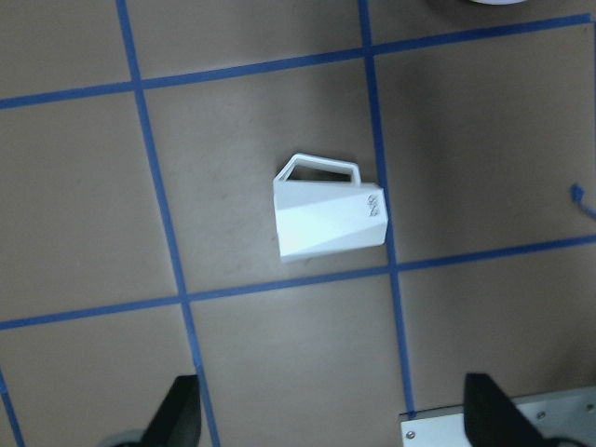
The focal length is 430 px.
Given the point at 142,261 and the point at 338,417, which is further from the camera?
the point at 338,417

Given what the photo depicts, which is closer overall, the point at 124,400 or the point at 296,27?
the point at 296,27

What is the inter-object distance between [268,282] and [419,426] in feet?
0.862

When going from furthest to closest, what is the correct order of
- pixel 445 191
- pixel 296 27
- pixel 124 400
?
pixel 124 400, pixel 445 191, pixel 296 27

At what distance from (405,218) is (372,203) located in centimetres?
8.2

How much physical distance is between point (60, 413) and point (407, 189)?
491 millimetres

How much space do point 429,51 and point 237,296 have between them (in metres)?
0.336

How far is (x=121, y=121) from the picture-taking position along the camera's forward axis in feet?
1.476

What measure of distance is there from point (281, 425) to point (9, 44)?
0.517m

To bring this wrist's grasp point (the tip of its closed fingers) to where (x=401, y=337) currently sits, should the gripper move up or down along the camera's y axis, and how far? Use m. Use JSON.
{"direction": "down", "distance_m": 0.077}

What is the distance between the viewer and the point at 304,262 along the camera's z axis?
0.487 m

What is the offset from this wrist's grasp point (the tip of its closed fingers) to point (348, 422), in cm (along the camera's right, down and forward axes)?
(4.6, 18.8, 37.2)

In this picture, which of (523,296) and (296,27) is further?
(523,296)

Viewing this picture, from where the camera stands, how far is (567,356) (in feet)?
1.709

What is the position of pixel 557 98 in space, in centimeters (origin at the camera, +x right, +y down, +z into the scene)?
(27.2, -13.3, 45.7)

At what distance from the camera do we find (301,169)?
46.5cm

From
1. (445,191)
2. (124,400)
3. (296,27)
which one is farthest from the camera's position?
(124,400)

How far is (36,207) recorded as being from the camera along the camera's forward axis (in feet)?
1.529

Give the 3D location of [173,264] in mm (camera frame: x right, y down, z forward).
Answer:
(-144, 47, 483)

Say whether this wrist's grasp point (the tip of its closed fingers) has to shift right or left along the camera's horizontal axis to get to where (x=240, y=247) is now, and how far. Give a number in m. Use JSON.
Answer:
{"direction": "left", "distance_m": 0.080}

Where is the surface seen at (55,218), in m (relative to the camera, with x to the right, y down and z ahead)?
(-0.269, -0.005, 0.469)

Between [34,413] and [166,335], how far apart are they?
193 millimetres

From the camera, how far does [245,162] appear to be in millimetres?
462

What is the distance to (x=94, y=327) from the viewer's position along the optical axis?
1.629 ft

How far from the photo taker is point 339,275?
491mm

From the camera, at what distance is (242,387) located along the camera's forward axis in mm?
518

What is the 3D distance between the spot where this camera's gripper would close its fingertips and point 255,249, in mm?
329
